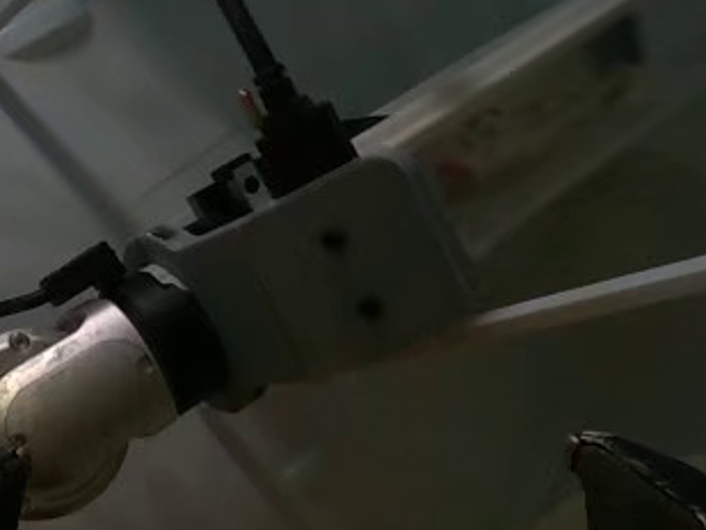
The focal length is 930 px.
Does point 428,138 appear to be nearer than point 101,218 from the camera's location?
Yes

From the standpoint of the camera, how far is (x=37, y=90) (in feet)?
1.210

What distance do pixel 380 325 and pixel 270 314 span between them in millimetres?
27

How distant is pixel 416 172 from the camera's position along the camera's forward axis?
0.203 metres

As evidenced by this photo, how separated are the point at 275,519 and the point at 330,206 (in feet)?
0.725

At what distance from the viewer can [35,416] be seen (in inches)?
8.83

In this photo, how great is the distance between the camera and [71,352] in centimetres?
22.9

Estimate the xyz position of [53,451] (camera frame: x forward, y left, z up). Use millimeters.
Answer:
(227, 76, -47)

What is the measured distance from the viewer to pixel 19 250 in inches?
13.41

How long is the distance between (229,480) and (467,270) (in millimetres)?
203

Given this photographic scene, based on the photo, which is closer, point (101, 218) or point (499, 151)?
point (499, 151)

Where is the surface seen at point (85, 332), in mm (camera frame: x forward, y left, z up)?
(231, 68, -17)

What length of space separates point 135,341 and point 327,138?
0.072m

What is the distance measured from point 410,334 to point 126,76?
0.781ft

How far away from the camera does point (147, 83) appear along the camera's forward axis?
0.410 meters

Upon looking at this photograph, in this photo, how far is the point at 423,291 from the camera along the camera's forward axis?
0.695 feet

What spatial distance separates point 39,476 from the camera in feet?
0.752

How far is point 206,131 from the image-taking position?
1.398 feet

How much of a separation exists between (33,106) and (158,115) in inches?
2.41

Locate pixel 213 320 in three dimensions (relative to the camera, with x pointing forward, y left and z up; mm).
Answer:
(234, 36, -14)
